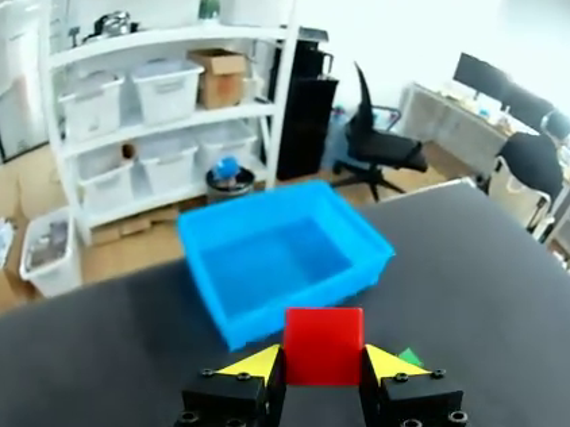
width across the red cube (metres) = 0.03
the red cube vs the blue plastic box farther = blue plastic box
